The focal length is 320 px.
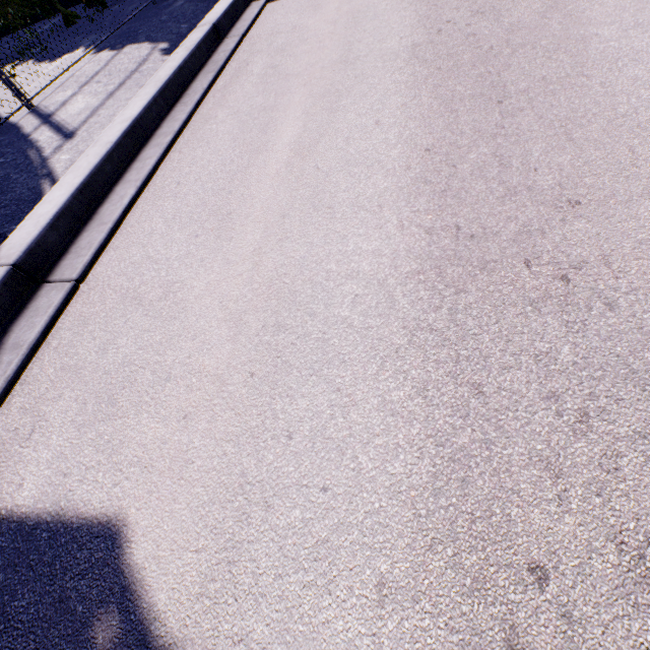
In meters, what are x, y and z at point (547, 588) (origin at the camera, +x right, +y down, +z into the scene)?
(0.73, 0.86, 1.06)

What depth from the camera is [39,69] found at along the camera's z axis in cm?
734

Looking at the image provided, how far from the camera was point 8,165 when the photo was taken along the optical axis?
14.9 ft

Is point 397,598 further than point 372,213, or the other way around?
point 372,213

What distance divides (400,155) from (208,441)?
7.88 ft

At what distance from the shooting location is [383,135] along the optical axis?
274 cm

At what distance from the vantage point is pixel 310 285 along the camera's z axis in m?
2.03

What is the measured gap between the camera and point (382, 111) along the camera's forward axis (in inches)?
116

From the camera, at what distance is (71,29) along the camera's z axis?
937 cm

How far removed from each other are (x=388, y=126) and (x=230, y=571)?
3.22 metres

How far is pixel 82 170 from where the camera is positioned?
3.15 metres

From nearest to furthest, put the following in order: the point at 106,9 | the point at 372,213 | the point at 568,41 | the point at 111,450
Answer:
the point at 111,450
the point at 372,213
the point at 568,41
the point at 106,9

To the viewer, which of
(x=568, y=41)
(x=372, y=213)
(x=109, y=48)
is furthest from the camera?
(x=109, y=48)

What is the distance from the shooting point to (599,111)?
225cm

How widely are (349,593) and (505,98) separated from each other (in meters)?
3.41

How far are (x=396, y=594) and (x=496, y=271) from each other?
5.04ft

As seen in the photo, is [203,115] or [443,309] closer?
[443,309]

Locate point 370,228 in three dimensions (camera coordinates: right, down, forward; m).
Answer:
(0.30, -0.65, 2.18)

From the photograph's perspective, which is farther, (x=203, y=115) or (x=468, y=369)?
(x=203, y=115)

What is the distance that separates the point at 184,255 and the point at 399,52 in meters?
3.25

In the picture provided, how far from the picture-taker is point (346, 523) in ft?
4.26

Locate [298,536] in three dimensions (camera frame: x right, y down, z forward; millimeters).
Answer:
(-109, 856, 1314)

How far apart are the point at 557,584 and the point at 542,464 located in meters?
0.37
